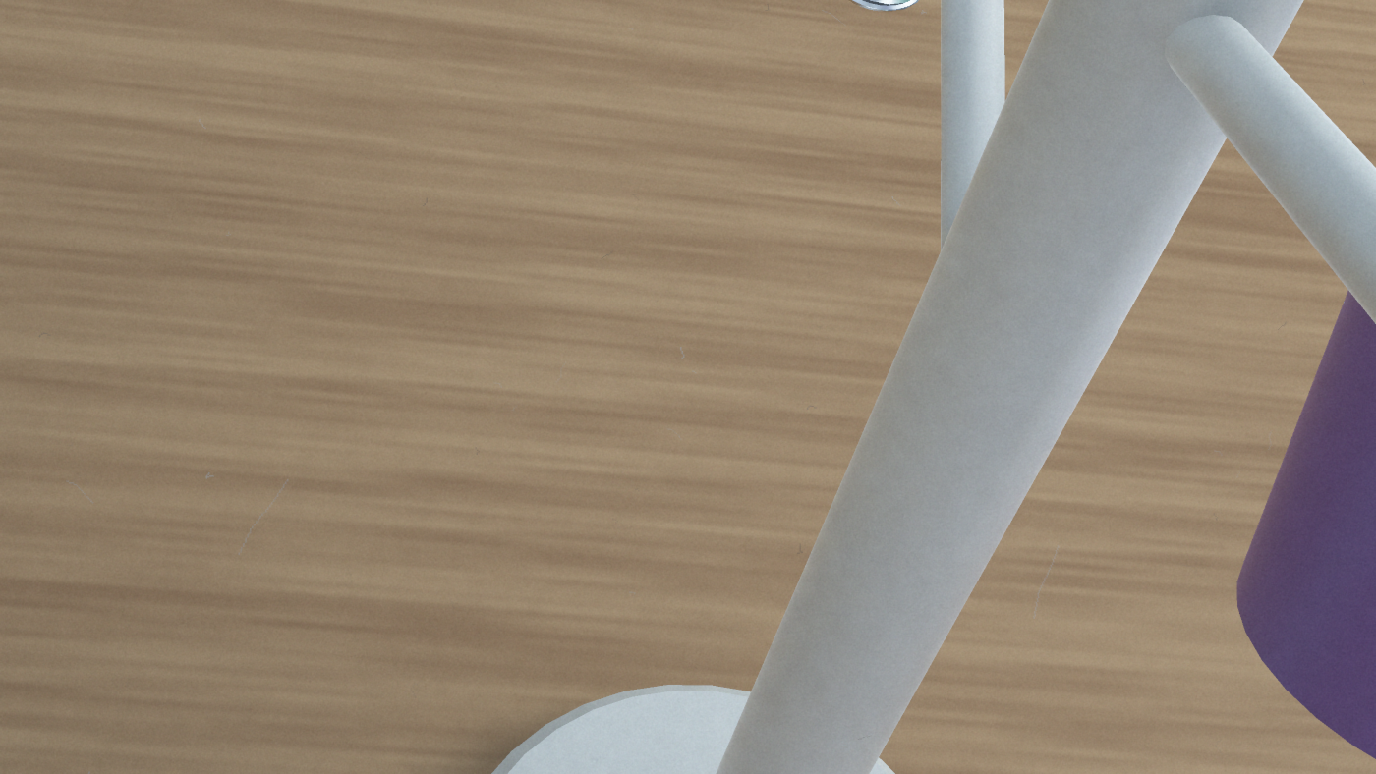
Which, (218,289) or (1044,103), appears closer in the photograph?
(1044,103)

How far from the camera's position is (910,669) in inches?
11.40

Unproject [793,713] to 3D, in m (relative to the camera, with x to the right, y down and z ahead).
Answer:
(0.015, 0.048, 0.304)

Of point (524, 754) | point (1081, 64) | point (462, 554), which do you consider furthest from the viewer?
point (462, 554)

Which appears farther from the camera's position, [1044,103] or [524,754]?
[524,754]

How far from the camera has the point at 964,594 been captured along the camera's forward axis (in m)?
0.277

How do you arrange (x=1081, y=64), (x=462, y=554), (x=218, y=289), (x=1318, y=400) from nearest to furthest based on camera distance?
(x=1081, y=64) < (x=1318, y=400) < (x=462, y=554) < (x=218, y=289)

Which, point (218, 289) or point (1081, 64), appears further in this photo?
point (218, 289)

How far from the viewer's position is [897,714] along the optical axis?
0.304 metres

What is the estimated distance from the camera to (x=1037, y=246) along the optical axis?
0.717 feet

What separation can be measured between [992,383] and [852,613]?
0.179 feet

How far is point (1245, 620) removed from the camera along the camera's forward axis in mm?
297

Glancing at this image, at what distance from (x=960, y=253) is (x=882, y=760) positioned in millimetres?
208

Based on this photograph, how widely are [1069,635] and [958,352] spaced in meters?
0.234

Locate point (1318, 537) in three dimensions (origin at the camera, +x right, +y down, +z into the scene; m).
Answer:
(0.084, 0.020, 0.279)

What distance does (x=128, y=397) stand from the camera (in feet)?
1.473

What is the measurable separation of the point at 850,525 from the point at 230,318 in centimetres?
23.4

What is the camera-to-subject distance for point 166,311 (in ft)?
1.523

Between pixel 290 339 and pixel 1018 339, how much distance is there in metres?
0.268

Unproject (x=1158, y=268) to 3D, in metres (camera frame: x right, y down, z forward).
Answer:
(0.120, -0.030, 0.528)

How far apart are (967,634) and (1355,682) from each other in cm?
18.0

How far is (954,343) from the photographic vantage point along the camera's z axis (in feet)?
0.773

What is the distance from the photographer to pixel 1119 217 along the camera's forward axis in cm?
21.2
